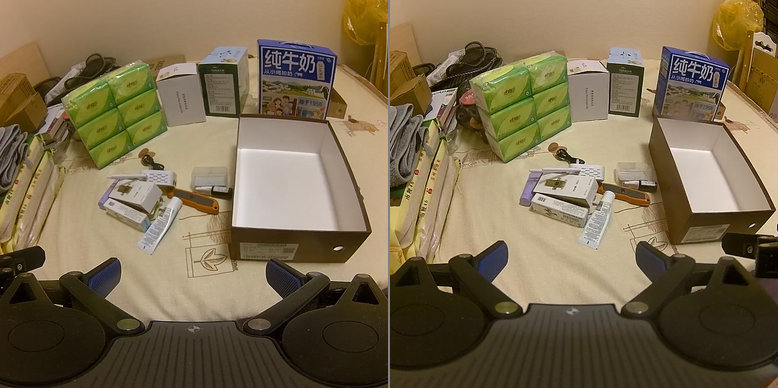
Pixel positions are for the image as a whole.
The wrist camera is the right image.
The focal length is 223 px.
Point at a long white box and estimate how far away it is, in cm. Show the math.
Location: (559, 210)
Opposite edges: (532, 201), (587, 219)
Apparent size = √((587 - 532)² + (219 - 201)²) = 58 px
Physical size ≈ 13.0 cm
Depth = focal length × physical size / apparent size = 223 × 13.0 / 58 = 50.0 cm
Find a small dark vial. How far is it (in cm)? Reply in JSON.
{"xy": [648, 185], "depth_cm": 53.0}
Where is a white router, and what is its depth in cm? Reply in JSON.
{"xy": [588, 172], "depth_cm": 51.8}
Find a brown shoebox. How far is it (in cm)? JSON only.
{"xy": [718, 231], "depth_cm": 39.6}
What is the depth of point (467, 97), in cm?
58.5
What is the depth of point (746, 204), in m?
0.46
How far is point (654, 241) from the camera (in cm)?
45.1
